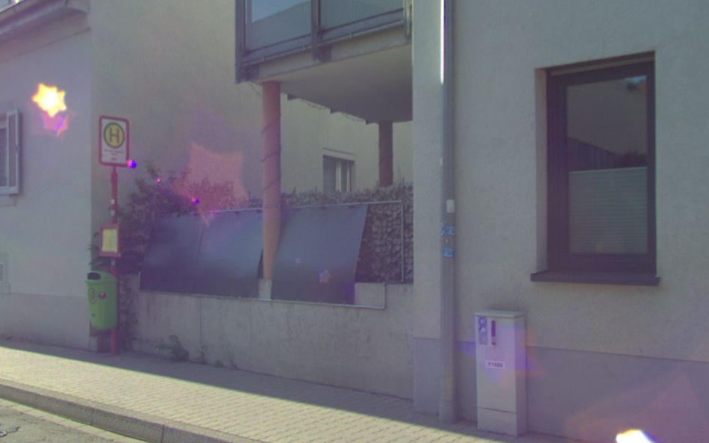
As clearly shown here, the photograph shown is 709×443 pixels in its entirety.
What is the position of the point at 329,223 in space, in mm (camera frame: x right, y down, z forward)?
(-272, 22, 7708)

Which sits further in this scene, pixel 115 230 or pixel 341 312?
pixel 115 230

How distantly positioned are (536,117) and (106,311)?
5799 mm

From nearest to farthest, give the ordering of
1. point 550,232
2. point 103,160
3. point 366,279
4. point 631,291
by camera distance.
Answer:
point 631,291, point 550,232, point 366,279, point 103,160

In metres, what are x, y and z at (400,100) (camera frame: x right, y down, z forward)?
(0.57, -1.52, 9.82)

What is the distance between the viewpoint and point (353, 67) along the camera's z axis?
791cm

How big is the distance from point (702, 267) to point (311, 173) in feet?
33.0

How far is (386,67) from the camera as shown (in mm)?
7941

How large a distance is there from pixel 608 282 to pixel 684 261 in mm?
509

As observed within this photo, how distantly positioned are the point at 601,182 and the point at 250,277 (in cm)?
387

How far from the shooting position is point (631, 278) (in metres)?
5.49

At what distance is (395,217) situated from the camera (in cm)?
729

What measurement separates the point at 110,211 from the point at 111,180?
0.38 m

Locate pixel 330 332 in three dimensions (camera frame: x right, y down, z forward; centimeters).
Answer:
(-25, 107, 743)

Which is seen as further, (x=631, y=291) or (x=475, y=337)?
(x=475, y=337)

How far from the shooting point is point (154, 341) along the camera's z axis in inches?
366

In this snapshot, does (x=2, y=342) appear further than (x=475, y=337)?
Yes

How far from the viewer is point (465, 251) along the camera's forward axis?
6.16 m

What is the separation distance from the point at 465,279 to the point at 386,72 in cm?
296

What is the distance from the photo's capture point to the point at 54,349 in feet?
31.2

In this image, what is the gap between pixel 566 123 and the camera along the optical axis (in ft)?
19.6

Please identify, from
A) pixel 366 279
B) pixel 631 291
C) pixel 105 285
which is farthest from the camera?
pixel 105 285

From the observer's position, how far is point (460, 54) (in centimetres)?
623
